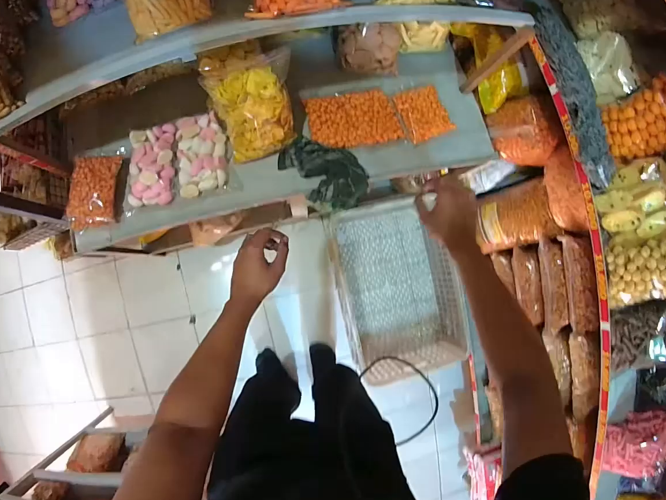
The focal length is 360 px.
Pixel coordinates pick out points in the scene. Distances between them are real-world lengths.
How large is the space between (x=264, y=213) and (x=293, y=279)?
1.082 feet

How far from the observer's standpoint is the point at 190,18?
0.424 meters

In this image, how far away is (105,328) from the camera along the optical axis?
1.227 meters

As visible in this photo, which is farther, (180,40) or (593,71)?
(593,71)

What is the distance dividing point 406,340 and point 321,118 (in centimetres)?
92.2

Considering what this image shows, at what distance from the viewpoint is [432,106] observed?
0.791m

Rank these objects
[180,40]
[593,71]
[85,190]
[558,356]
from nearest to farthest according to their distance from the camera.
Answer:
[180,40]
[593,71]
[85,190]
[558,356]

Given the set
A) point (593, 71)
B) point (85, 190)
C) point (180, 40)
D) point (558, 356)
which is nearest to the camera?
point (180, 40)

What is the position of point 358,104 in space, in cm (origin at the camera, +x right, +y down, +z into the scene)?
(6.1, -32.7, 75.4)

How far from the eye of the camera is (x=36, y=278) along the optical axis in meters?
1.147

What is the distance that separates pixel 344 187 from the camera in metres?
0.775

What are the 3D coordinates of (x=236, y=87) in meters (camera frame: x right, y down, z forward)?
(-0.170, -0.301, 0.587)

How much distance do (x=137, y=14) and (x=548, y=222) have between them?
3.260 ft

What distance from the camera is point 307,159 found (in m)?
0.750

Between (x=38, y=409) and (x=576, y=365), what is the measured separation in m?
2.052

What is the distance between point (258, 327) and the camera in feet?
4.407

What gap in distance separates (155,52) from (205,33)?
86mm

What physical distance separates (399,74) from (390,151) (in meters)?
0.208

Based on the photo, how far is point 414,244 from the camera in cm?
139.7

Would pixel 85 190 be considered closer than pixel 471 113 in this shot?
Yes

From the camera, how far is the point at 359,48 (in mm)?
712

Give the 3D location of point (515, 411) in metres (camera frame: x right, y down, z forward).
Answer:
(0.215, 0.181, 0.340)
